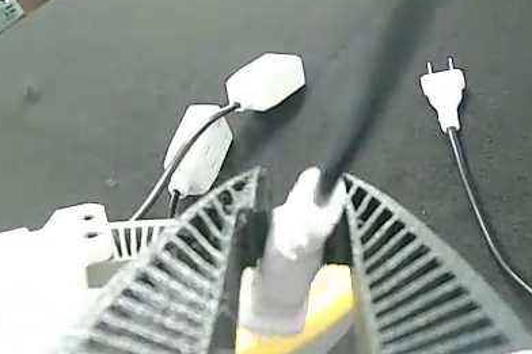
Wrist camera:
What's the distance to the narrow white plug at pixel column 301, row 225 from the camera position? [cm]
Approx. 11.2 cm.
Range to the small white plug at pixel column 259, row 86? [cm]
Approx. 37.0 cm.
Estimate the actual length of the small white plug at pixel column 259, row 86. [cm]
Approx. 5.1 cm.
